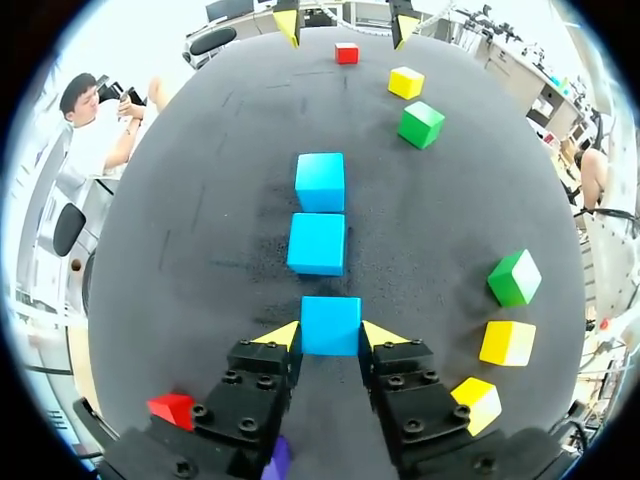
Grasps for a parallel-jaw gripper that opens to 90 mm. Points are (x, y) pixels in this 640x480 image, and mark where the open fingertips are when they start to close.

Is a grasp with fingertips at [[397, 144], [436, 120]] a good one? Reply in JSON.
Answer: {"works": true}

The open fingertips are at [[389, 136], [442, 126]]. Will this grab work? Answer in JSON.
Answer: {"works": true}

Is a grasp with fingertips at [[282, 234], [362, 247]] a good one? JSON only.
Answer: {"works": true}

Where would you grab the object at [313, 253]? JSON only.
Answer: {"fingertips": [[280, 249], [360, 252]]}

